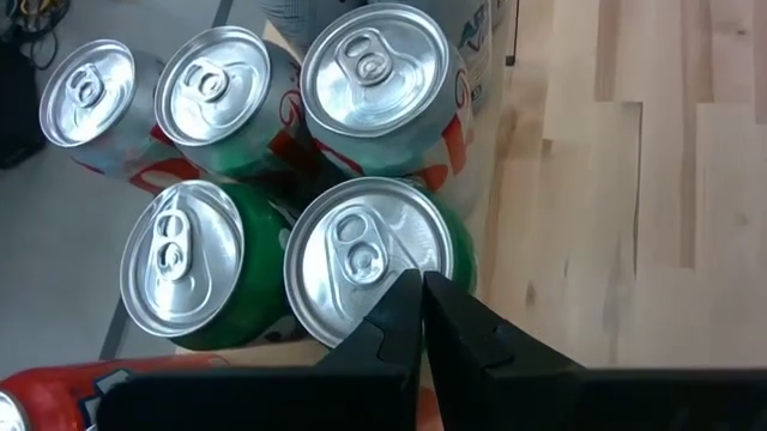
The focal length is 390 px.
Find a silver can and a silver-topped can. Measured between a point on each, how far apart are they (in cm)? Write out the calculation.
Silver can: pixel (385, 84), depth ~ 13.2 cm
Silver-topped can: pixel (228, 107), depth ~ 14.8 cm
Offset in the image plane ~ 6.0 cm
Depth offset = 14.8 - 13.2 = 1.6 cm
Straight-line distance = sqrt(offset in the image plane**2 + depth offset**2) = sqrt(6.0**2 + 1.6**2) = 6.2 cm
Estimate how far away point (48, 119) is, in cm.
17.4
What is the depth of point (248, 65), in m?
0.150
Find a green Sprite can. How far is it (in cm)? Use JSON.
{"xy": [374, 231], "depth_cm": 11.7}
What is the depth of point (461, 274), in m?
0.116
